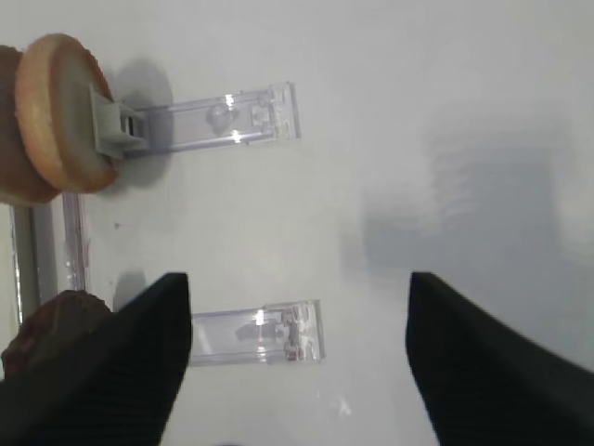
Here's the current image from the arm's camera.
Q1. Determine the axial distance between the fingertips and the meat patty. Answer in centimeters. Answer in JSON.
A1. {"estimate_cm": 10.9}

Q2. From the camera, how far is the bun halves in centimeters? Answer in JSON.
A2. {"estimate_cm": 23.3}

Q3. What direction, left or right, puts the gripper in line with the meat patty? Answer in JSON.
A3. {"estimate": "left"}

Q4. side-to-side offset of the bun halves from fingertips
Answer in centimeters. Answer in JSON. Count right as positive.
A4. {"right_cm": -12.5}

